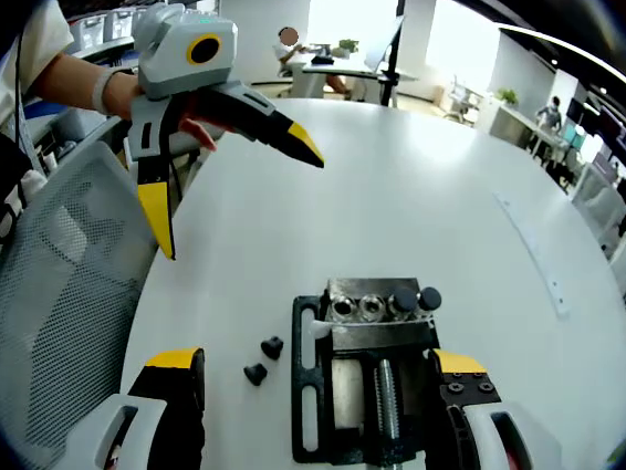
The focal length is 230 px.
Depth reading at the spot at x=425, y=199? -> approximately 0.34m
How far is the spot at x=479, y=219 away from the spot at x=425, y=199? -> approximately 0.11m
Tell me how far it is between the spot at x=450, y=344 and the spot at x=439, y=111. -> approximately 4.73m
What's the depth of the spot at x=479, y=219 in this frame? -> approximately 0.32m
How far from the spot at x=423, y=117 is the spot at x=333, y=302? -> approximately 0.76m
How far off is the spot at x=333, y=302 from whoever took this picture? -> approximately 0.17m
